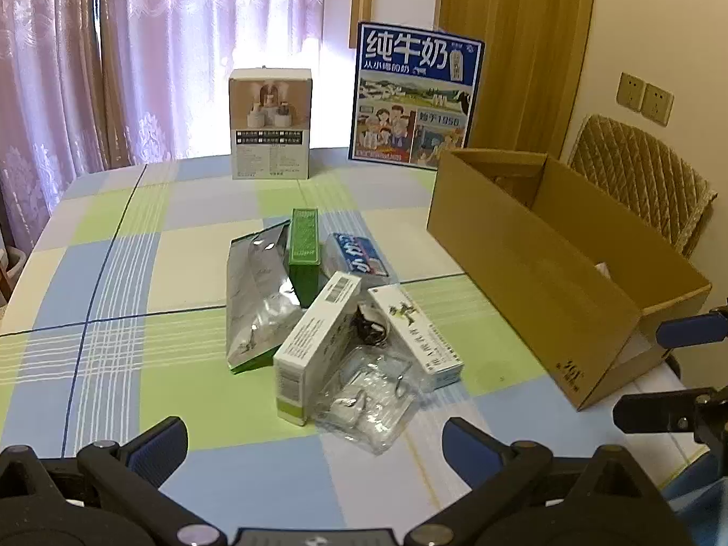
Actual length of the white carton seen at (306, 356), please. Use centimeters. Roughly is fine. Roughly 14 cm
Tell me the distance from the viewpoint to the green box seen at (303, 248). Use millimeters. Roughly 410 mm
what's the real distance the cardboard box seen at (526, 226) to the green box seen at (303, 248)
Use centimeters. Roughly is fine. Roughly 23 cm
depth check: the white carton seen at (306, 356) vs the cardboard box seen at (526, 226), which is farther The cardboard box
